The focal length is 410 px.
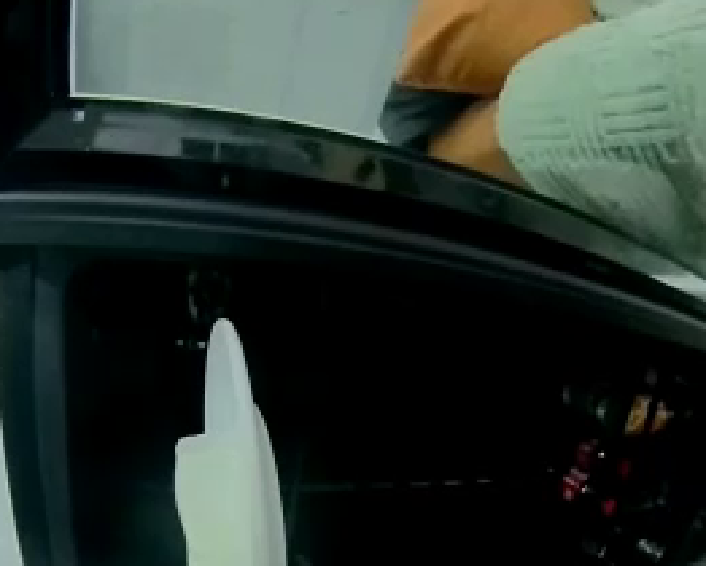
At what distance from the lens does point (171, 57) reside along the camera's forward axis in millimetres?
125

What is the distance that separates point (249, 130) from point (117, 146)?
4.3 centimetres

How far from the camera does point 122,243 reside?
4.61 inches

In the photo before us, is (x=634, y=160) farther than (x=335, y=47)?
Yes

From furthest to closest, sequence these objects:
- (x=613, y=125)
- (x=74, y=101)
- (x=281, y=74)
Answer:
(x=613, y=125), (x=281, y=74), (x=74, y=101)

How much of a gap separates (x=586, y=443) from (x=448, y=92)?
1.959 feet

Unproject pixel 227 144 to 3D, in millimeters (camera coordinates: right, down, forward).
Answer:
(-39, -47, 131)

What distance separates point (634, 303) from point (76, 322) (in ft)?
0.97

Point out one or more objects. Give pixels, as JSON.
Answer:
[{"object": "plate", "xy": [235, 513]}]

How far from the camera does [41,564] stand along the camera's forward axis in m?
0.15

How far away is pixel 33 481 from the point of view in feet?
0.51

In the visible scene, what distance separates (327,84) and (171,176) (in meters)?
0.06

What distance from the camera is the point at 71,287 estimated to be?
0.550 feet

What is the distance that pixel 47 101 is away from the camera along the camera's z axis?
4.24 inches

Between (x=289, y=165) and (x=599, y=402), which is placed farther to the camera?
(x=599, y=402)

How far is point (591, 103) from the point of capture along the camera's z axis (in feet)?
1.41

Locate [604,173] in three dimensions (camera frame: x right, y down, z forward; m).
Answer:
(0.292, -0.136, 0.462)

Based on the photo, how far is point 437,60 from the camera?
55.6 cm
